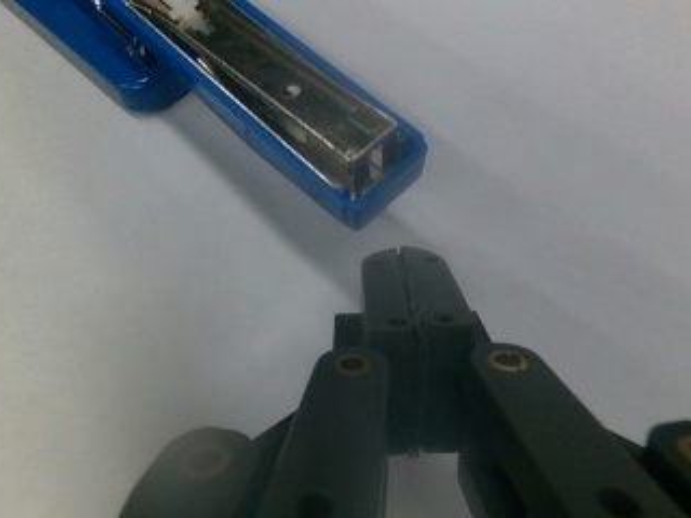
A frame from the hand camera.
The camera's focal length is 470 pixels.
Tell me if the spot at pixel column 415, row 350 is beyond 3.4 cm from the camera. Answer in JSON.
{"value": true}
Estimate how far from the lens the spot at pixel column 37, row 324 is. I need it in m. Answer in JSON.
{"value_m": 0.12}
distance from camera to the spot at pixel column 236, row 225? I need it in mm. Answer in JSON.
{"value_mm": 131}
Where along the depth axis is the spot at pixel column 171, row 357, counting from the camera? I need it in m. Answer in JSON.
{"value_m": 0.12}
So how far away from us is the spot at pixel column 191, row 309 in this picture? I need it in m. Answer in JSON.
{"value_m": 0.12}
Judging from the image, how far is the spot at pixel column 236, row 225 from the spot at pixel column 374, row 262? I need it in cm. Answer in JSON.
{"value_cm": 5}
